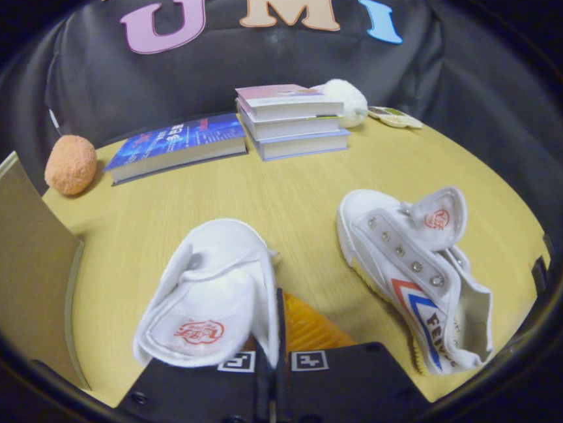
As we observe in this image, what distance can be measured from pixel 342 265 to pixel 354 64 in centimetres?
79.6

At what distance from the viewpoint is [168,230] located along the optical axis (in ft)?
0.74

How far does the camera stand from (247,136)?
40.7 centimetres

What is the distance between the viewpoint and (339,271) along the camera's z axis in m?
0.18

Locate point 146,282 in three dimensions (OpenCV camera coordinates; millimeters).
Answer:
(-132, 81, 169)

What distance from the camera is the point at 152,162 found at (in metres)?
0.31

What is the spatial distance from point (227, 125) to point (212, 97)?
33.0 centimetres

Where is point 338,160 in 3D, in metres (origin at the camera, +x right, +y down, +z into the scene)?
(0.097, -0.099, 0.344)

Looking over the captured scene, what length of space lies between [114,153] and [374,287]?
64.4 centimetres

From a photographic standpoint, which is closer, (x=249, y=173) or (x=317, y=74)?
(x=249, y=173)

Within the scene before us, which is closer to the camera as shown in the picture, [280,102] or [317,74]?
[280,102]

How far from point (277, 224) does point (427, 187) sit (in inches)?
9.84

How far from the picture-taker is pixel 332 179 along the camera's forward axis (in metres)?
0.30

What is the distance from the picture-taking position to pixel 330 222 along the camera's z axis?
23.0 cm

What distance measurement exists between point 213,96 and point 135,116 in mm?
286

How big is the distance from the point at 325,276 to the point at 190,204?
7.65 inches

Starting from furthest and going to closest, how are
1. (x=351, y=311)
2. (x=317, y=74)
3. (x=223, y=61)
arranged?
1. (x=317, y=74)
2. (x=223, y=61)
3. (x=351, y=311)

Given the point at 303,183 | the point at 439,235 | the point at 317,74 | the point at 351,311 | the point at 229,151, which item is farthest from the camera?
the point at 317,74

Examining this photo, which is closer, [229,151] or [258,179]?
[258,179]

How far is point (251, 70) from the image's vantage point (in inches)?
21.25

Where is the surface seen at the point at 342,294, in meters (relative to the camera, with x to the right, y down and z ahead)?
(0.052, 0.079, 0.163)

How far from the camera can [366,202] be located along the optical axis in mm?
193

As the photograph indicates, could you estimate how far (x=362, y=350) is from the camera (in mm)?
62
